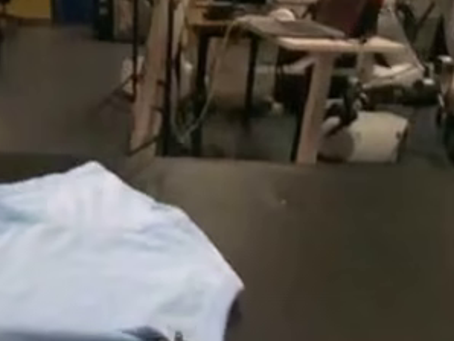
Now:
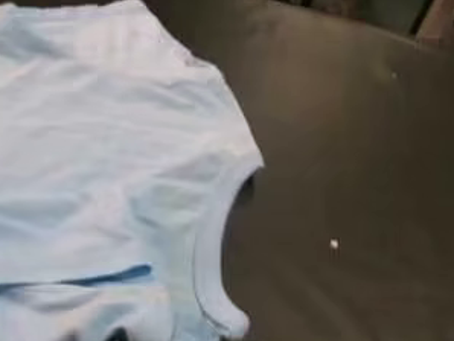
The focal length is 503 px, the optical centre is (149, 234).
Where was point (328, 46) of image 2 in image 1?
[217, 187]
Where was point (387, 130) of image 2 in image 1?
[293, 256]
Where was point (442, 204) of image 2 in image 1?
[367, 320]
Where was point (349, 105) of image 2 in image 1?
[251, 240]
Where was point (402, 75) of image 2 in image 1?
[292, 199]
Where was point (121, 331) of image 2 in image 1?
out of view
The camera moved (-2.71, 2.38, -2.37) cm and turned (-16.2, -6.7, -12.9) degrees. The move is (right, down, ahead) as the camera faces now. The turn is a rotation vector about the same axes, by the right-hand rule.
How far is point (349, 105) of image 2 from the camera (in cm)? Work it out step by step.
Match in image 1: (251, 240)
Lens distortion: small
Without the rotation = (251, 240) rotated by (16.2, 6.7, 12.9) degrees = (331, 125)
Shift in y = 125 - 105 = 20 px
Pixels from centre = 125 - 234 = -109 px
Depth = (focal length × move down - pixels from centre × move ahead) / shift = (503 × 2.38 - (-109) × (-2.37)) / 20 = (1197.14 - 258.33) / 20 = 938.81 / 20 = 46.9 cm
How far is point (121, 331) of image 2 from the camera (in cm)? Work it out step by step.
Match in image 1: out of view, so can't triangulate
Estimated depth ≈ 25.4 cm
